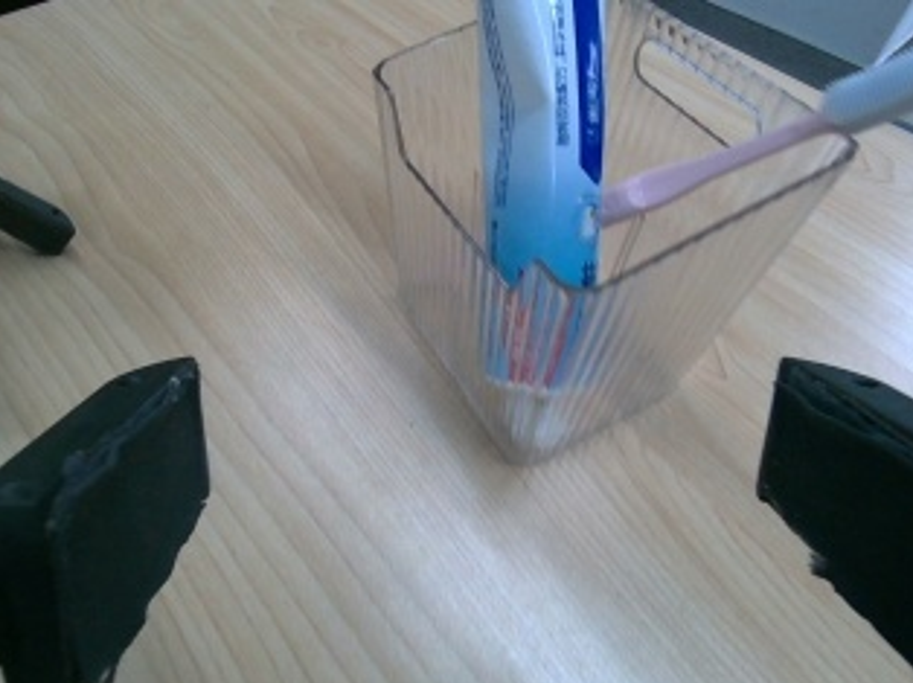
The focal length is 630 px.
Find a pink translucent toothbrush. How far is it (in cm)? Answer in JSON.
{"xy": [873, 94], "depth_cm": 14.7}
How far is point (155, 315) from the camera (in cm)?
27.5
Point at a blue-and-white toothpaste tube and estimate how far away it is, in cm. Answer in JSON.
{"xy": [542, 36], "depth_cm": 18.4}
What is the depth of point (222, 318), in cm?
27.4
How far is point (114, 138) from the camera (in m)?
0.348
